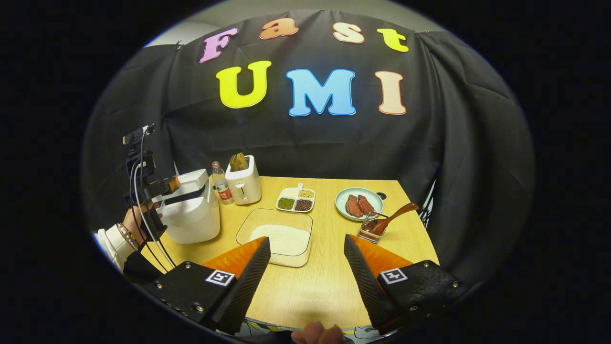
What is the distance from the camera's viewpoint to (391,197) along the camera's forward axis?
641 millimetres

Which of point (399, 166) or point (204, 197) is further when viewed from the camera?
point (399, 166)

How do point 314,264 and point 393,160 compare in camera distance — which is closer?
point 314,264

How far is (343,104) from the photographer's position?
28.05 inches

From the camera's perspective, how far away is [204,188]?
51.4 centimetres

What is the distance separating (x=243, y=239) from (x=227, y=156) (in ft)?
2.052

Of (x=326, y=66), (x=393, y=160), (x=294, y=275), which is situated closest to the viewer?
(x=294, y=275)

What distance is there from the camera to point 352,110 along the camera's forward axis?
72.4 centimetres

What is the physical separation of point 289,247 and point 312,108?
0.721 m

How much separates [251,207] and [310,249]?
33.5 cm

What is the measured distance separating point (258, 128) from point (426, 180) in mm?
1085

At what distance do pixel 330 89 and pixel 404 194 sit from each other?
707 mm

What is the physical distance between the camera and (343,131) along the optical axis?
0.784 meters

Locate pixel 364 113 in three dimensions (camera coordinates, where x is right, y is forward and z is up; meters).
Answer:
(0.311, 0.723, 0.373)

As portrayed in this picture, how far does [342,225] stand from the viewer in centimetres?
52.7

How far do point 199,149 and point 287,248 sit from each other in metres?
0.886

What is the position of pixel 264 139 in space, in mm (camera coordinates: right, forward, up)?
(-237, 826, 229)

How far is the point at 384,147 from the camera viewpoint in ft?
2.621

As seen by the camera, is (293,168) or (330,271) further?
(293,168)

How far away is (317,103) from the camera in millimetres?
719

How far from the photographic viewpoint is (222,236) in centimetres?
47.4

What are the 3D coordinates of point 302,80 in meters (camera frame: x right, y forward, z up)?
(-0.019, 0.656, 0.555)

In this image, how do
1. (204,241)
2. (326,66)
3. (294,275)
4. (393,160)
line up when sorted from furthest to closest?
(393,160), (326,66), (204,241), (294,275)
